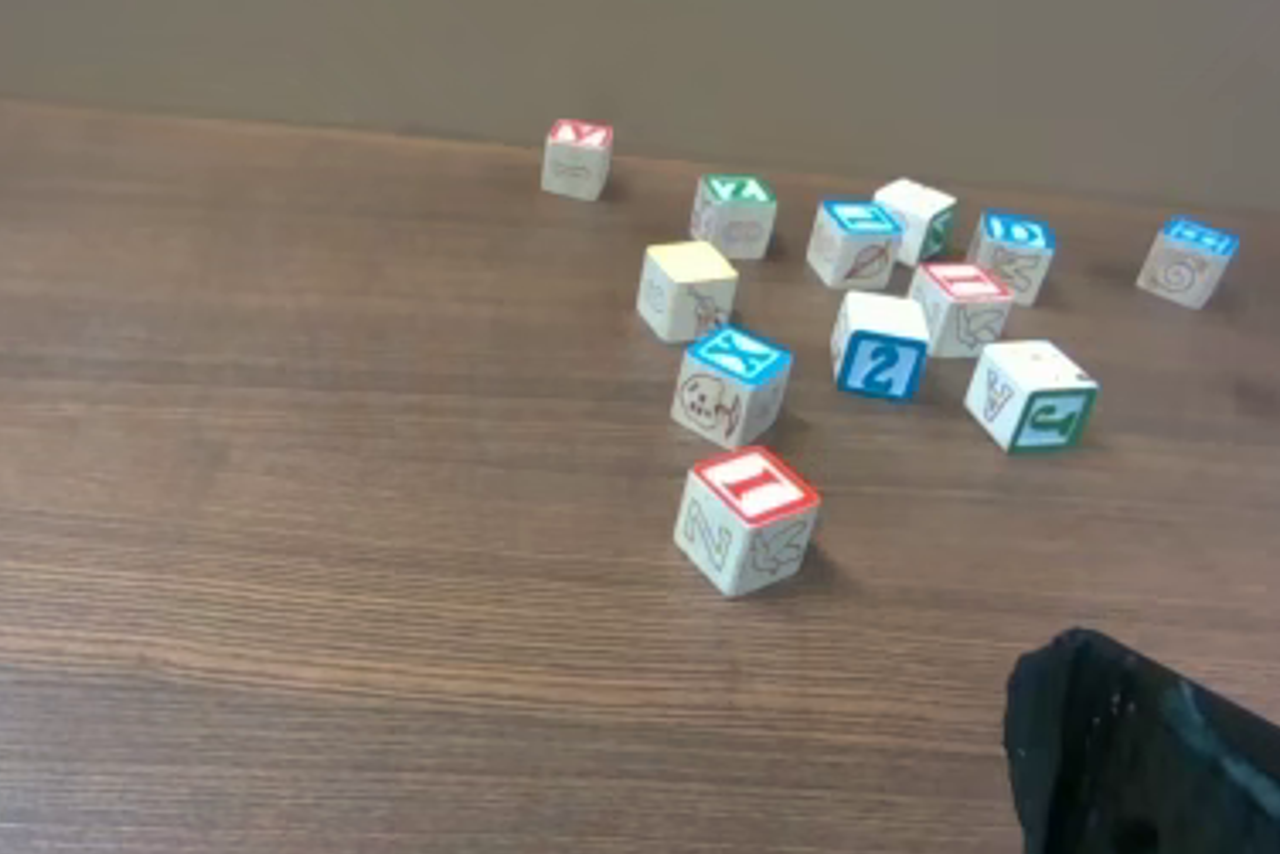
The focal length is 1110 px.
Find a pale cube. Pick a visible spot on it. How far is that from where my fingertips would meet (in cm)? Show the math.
Where the fingertips would meet: at (493, 691), depth ≈ 9.5 cm
Pale cube: at (750, 505), depth ≈ 33.0 cm
Ahead = object depth - fingertip depth = 33.0 - 9.5 = 23.5 cm
Right of the fingertips ≈ 7.4 cm
Down from the fingertips ≈ 2.7 cm
Straight-line distance = √(ahead² + right² + down²) = √(23.5² + 7.4² + 2.7²) = 24.8 cm
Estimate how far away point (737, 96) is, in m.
0.61
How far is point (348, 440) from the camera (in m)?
0.39
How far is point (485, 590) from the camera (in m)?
0.33
